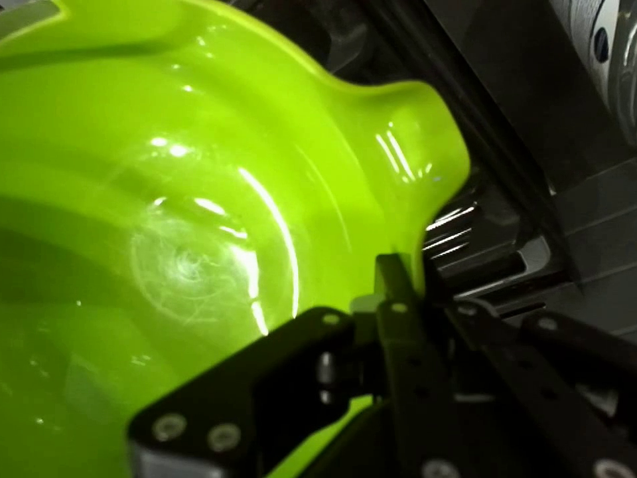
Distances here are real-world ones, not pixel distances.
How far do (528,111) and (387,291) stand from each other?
0.29m

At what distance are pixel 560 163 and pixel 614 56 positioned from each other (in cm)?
22.1

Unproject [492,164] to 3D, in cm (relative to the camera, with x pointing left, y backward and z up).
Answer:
(-11.1, -31.0, 4.8)

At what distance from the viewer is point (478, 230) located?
0.34 metres

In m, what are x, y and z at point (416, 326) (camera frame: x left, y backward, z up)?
(-0.024, -0.117, -0.021)

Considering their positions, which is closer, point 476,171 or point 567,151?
point 476,171

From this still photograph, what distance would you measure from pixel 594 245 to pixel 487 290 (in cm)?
9.3

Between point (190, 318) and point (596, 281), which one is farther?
point (596, 281)

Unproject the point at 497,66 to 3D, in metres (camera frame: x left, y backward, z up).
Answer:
(-0.128, -0.346, 0.123)

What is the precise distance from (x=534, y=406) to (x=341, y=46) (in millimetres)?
212

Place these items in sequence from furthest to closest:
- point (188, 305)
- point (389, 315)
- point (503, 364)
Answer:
point (188, 305), point (389, 315), point (503, 364)

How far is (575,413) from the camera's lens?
0.08 m

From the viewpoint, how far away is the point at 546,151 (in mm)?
396

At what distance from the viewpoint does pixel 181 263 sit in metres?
0.21

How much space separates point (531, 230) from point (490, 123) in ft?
0.26

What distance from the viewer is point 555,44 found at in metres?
0.34

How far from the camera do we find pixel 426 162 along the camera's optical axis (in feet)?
0.54

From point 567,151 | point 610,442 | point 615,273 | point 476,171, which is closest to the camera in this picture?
point 610,442

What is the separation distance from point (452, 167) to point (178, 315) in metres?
0.13

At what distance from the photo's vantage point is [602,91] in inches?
8.56

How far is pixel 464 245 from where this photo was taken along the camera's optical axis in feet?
1.15

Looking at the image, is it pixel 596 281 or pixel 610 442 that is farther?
pixel 596 281

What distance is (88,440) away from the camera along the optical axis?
0.624 ft
